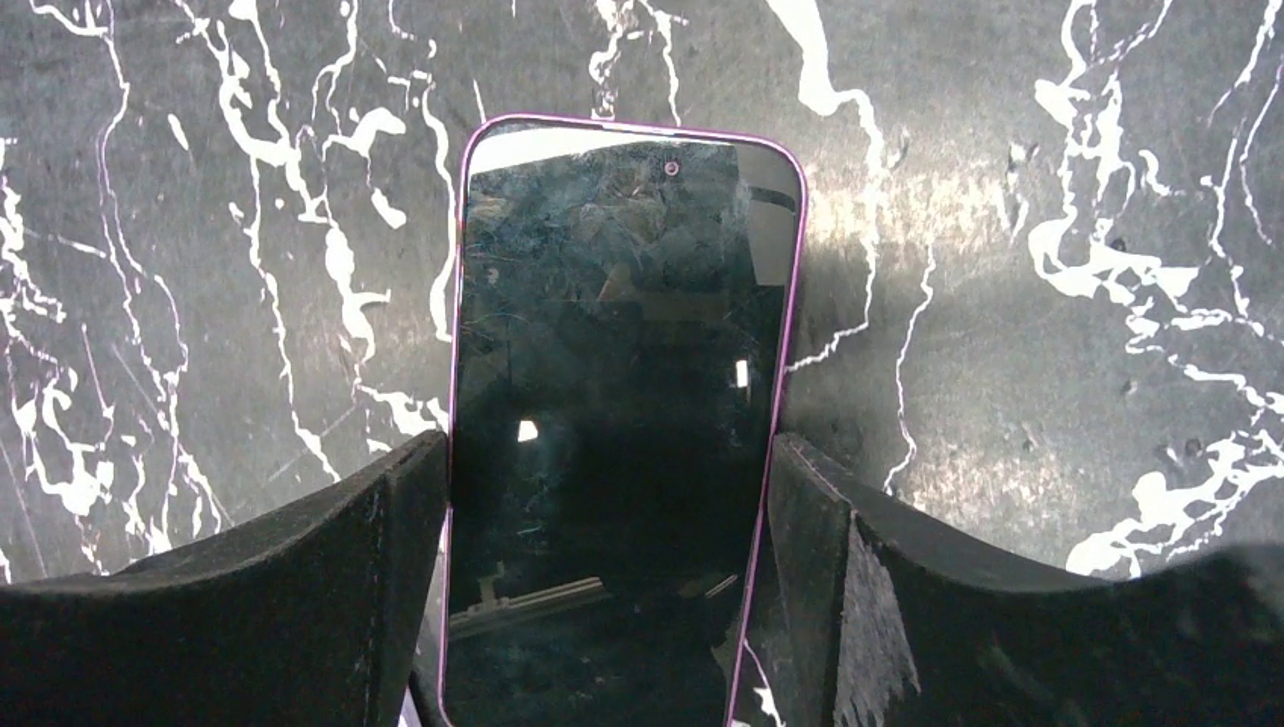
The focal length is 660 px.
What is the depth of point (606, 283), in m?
0.14
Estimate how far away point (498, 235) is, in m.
0.13
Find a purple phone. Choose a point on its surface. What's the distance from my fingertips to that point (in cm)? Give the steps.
Where the fingertips would meet: at (608, 448), depth ≈ 14.9 cm
Purple phone: at (630, 223), depth ≈ 13.2 cm
Forward = object depth - fingertip depth = 13.2 - 14.9 = -1.7 cm
Right of the fingertips ≈ 0.5 cm
Down from the fingertips ≈ -4.7 cm
Total distance = √(forward² + right² + down²) = √((-1.7)² + 0.5² + (-4.7)²) = 5.0 cm
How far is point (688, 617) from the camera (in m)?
0.15
